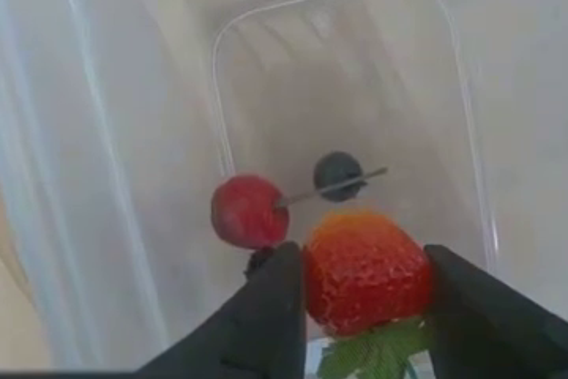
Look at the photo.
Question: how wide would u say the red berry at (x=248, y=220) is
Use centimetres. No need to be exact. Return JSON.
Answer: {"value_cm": 2}

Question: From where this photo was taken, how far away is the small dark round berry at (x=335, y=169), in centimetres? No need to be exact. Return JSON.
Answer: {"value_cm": 16}

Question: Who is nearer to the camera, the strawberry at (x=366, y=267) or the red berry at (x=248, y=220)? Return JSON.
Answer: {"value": "strawberry"}

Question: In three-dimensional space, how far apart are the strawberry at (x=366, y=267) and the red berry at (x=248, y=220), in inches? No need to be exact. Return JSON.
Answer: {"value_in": 3}

